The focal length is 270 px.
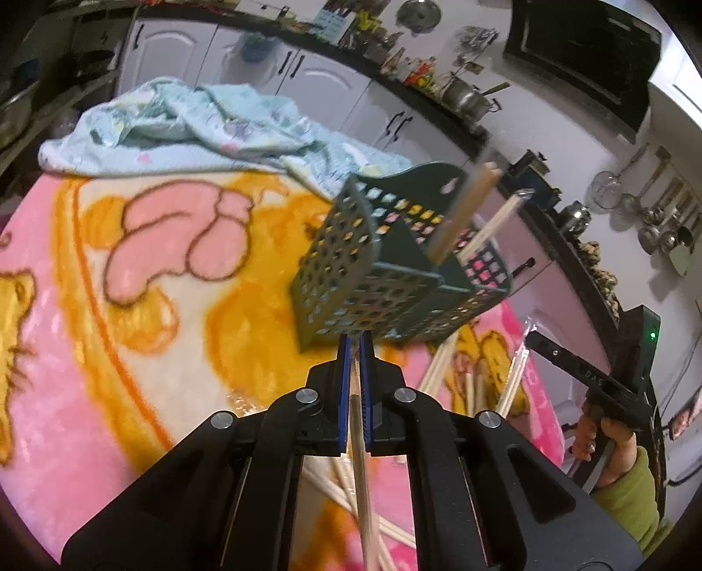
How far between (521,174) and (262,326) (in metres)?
0.862

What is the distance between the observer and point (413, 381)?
0.252 metres

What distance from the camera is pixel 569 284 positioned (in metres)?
0.449

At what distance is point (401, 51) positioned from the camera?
1323 millimetres

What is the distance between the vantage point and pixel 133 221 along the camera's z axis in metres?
0.188

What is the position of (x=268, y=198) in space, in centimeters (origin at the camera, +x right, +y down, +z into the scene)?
(-9.9, -9.7, 30.5)

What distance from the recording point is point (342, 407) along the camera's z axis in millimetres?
73

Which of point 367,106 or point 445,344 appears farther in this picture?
point 367,106

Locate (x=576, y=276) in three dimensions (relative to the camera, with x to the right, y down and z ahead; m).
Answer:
(0.478, -0.006, 0.426)

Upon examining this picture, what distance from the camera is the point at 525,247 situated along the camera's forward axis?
1.801 ft

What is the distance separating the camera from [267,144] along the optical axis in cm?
31.7

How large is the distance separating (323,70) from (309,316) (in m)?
1.316

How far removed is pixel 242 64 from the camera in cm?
86.5

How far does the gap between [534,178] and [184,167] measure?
841 millimetres

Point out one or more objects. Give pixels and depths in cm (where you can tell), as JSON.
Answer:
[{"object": "pink blanket", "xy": [66, 395]}, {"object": "green utensil basket", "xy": [351, 246], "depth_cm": 16.2}, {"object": "loose chopsticks", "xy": [436, 367], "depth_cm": 26.9}]

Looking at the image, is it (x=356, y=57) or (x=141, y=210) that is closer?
(x=141, y=210)

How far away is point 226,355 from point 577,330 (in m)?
0.630

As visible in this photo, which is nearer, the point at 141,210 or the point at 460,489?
the point at 460,489
